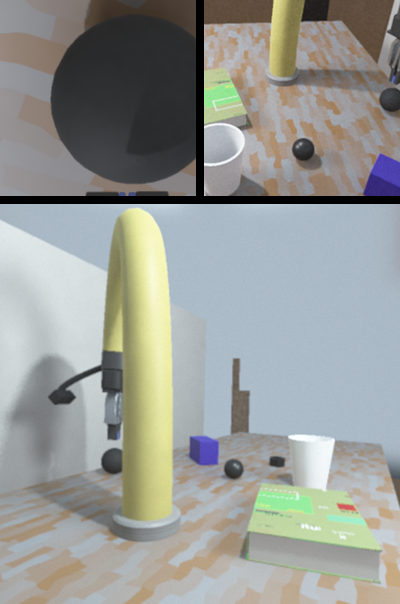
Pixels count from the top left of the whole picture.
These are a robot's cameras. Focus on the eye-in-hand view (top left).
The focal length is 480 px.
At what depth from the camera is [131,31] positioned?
14.4 centimetres

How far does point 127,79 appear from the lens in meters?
0.137

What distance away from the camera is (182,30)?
152mm

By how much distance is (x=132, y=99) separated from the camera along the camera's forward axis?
0.445 feet

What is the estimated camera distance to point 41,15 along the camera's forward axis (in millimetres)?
175

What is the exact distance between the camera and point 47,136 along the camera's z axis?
21.3 cm
